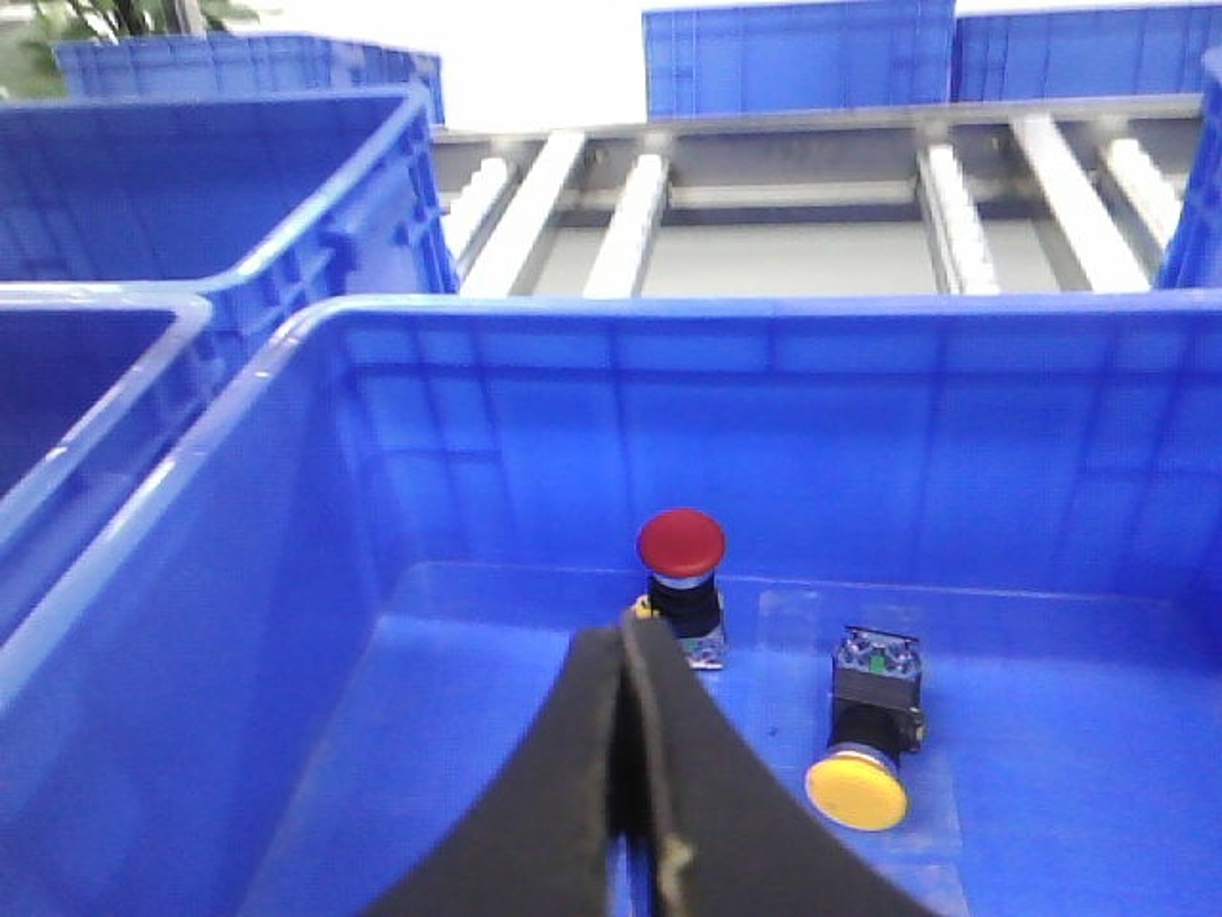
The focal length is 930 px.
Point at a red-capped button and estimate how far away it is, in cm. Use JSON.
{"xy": [680, 543], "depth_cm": 39.1}
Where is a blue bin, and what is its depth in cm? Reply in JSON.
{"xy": [850, 52], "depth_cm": 101.3}
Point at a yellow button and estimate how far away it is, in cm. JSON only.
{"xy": [854, 791], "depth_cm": 35.0}
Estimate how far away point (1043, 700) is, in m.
0.397
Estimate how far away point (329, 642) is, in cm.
42.2
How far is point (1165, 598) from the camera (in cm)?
42.8
